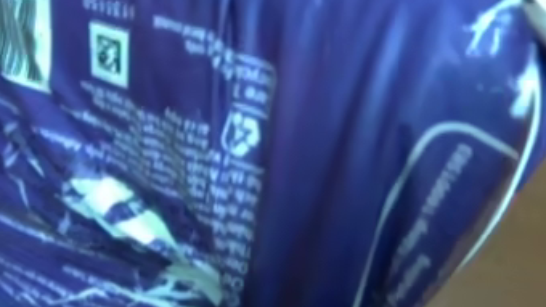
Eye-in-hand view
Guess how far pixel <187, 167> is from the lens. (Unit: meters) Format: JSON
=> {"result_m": 0.089}
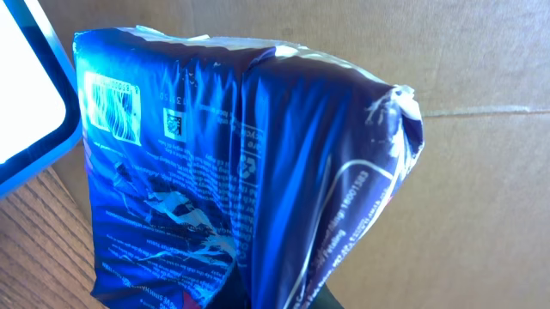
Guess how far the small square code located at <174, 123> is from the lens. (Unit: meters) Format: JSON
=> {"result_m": 0.089}
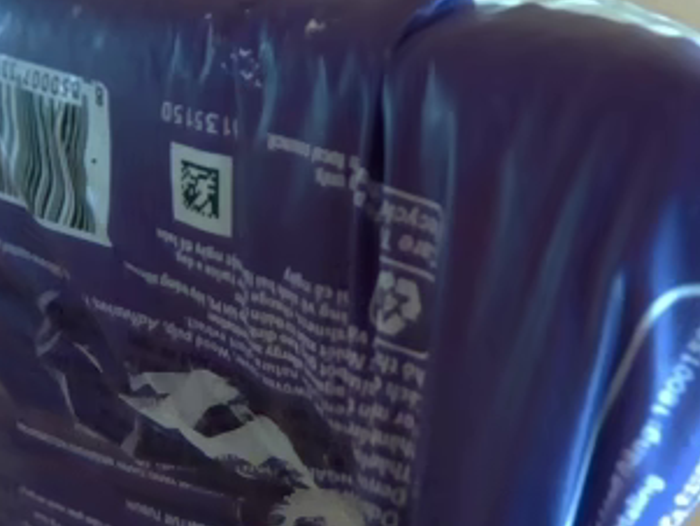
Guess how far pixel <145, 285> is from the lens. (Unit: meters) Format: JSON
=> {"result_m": 0.100}
